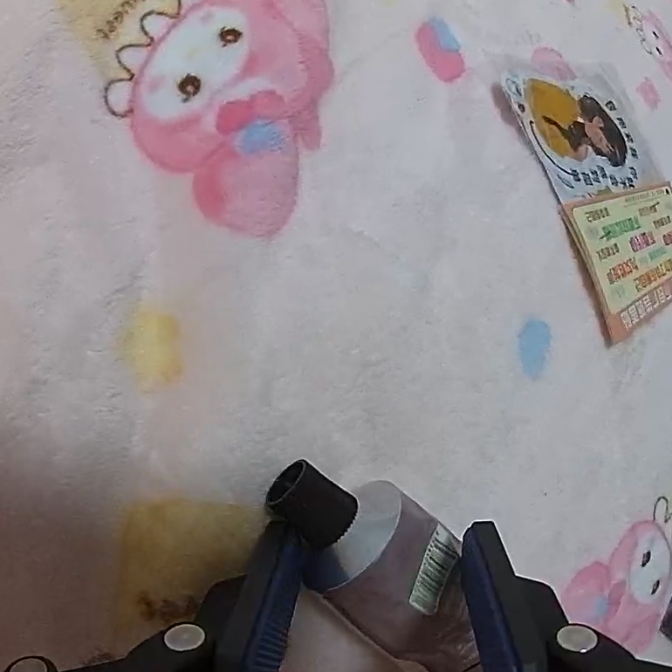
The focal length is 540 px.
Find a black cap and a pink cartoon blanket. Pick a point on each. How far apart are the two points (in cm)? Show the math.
Black cap: pixel (300, 495), depth ≈ 10.9 cm
Pink cartoon blanket: pixel (111, 175), depth ≈ 10.0 cm
Gap in the image plane ≈ 8.1 cm
Depth gap = 10.9 - 10.0 = 0.9 cm
Straight-line distance = √(gap in the image plane² + depth gap²) = √(8.1² + 0.9²) = 8.1 cm
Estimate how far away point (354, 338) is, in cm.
12.9
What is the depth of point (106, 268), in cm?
9.8
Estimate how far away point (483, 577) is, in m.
0.099
